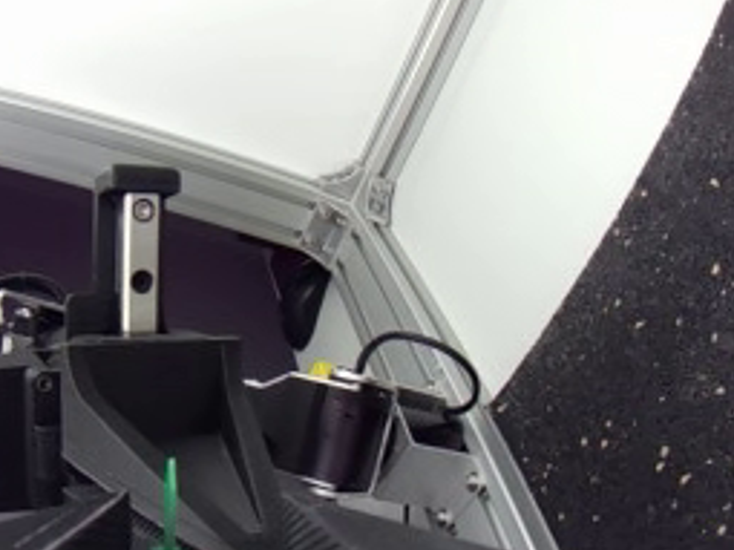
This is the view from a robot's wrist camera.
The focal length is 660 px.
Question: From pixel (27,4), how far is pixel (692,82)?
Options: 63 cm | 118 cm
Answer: 63 cm

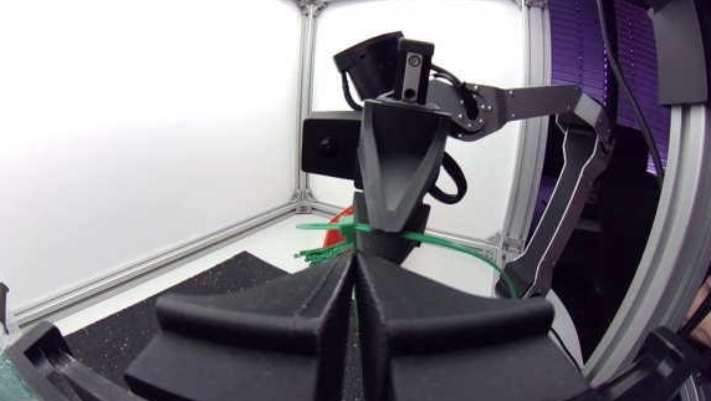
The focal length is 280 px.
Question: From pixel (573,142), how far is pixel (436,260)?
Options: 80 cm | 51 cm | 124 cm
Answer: 51 cm

